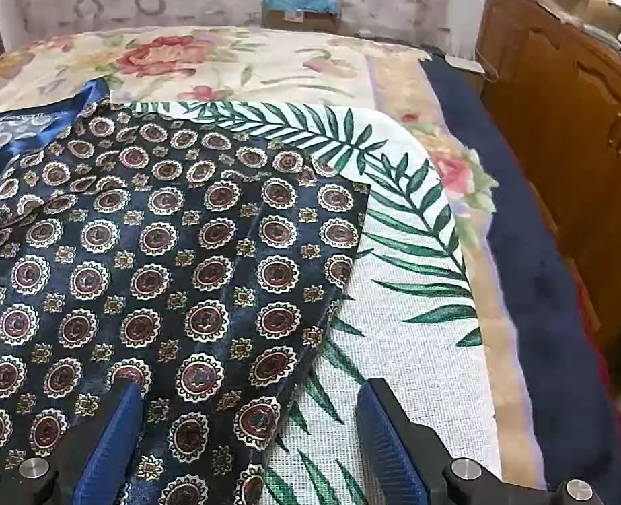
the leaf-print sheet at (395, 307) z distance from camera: 5.9 in
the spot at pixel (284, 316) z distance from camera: 5.3 in
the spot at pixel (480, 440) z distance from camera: 4.6 in
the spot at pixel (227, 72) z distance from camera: 36.3 in
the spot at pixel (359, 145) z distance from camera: 8.8 in
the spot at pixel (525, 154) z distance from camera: 57.1 in
